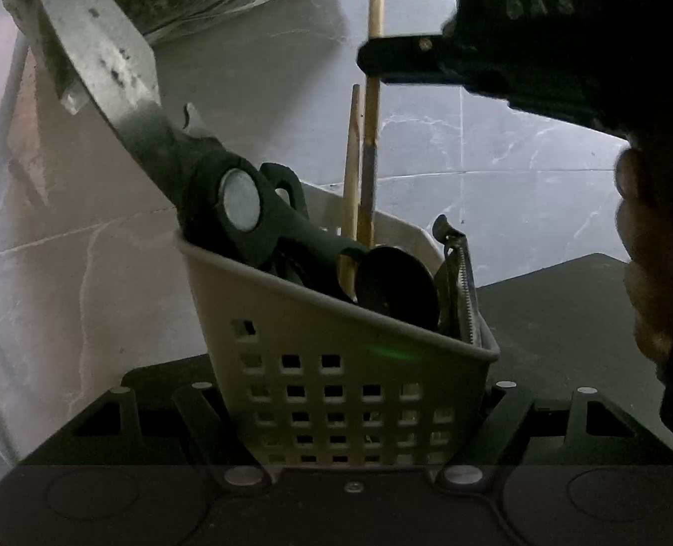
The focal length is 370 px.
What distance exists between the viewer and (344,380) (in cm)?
9.0

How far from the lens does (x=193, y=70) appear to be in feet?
0.842

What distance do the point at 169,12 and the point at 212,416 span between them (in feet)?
0.644

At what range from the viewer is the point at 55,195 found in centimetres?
24.7

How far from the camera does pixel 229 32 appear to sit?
25.3 cm

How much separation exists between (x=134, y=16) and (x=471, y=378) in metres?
0.216

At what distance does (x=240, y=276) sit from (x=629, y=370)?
0.341m

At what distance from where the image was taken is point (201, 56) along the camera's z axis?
10.00 inches

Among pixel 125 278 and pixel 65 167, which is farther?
pixel 125 278

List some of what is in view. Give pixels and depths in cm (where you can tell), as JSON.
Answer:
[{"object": "long chopstick", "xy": [375, 109]}, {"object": "short wooden stick", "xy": [351, 174]}, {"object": "perforated basket", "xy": [350, 384], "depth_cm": 9.1}]

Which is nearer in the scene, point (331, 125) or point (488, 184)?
point (331, 125)

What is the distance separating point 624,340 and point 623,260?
37.8 centimetres

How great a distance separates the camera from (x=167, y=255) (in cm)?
30.3

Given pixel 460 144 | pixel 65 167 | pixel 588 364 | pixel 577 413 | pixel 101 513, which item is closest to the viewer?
pixel 101 513

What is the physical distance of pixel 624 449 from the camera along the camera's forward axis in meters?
0.054

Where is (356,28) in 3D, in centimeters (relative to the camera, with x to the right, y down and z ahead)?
(1.6, -22.2, 28.6)

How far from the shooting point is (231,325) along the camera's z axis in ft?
0.288

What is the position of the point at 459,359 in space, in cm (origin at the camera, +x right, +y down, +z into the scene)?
(3.0, 2.1, 8.5)
